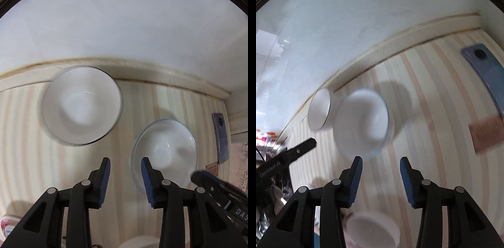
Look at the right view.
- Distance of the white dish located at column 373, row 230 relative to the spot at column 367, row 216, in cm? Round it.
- My estimate is 5 cm.
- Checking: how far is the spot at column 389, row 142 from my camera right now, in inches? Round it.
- It's 8 in away.
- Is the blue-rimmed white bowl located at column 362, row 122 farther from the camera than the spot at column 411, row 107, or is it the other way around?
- Farther: the blue-rimmed white bowl located at column 362, row 122
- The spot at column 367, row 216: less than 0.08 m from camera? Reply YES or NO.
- NO
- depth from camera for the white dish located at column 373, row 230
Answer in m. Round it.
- It's roughly 0.18 m from the lens.
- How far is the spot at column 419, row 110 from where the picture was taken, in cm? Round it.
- Approximately 19 cm.
